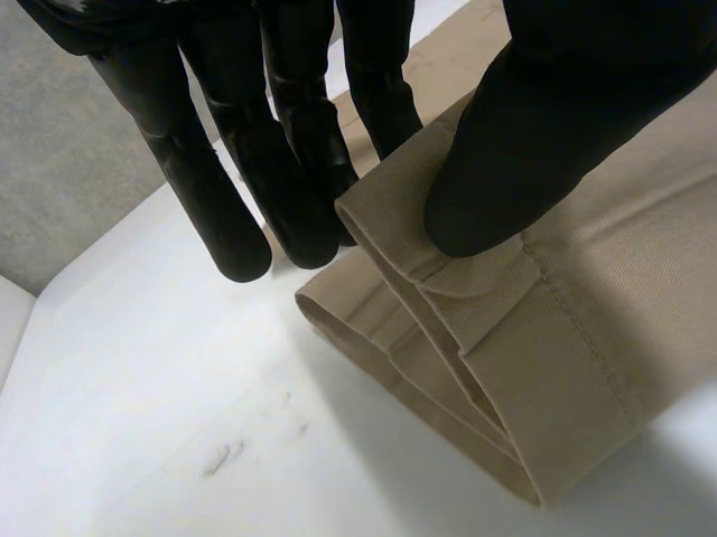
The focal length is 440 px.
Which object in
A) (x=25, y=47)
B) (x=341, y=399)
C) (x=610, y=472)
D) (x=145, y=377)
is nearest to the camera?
(x=610, y=472)

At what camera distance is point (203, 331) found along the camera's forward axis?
316 millimetres

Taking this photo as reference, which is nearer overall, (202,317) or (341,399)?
(341,399)

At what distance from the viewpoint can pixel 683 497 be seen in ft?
0.42

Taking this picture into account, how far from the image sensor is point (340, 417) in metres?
0.20

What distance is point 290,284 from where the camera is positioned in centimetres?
29.7

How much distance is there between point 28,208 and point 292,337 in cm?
58.5

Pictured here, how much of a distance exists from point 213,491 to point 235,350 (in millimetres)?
88

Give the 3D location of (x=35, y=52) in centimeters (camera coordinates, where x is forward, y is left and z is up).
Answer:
(55.7, 41.4, 28.2)

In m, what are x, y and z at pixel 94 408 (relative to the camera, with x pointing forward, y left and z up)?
(0.333, 0.202, -0.104)

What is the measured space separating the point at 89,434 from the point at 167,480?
0.12 metres

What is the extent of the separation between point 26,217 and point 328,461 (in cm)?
66.2

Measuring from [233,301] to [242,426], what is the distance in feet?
0.37

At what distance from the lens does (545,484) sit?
12.7 centimetres

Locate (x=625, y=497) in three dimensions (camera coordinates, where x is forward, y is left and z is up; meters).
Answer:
(0.133, -0.082, -0.069)

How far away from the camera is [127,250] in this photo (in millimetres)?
556

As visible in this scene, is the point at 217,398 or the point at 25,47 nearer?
the point at 217,398

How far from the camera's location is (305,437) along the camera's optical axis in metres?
0.21

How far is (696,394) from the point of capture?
0.462 feet

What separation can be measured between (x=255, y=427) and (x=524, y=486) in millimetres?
135

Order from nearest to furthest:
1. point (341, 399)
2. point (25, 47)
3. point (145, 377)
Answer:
1. point (341, 399)
2. point (145, 377)
3. point (25, 47)

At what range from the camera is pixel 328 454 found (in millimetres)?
193

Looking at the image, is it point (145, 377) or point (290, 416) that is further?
point (145, 377)
